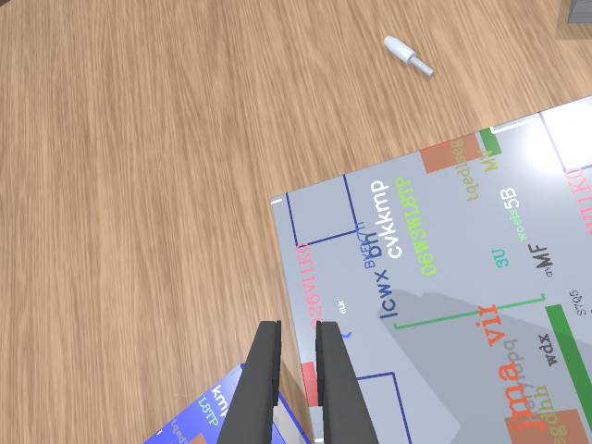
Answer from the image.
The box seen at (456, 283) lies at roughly 154 mm from the camera.
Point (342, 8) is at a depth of 282 mm.
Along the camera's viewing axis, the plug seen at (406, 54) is 249 mm out.
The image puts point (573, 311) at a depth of 139 mm.
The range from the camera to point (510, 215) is 153 mm.
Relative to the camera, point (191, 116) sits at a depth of 310 mm.
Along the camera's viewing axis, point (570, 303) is 140 mm out.
